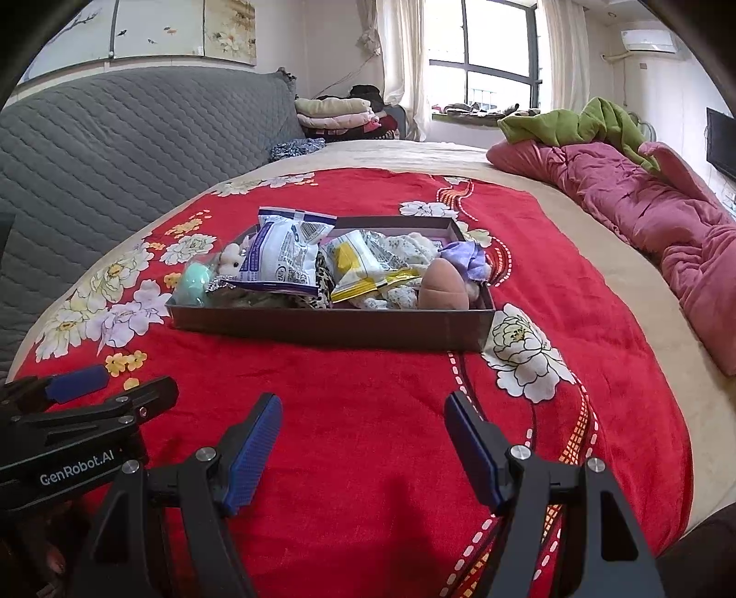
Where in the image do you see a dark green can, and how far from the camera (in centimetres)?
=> not visible
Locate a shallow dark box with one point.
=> (331, 329)
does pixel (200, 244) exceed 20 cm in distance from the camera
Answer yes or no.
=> yes
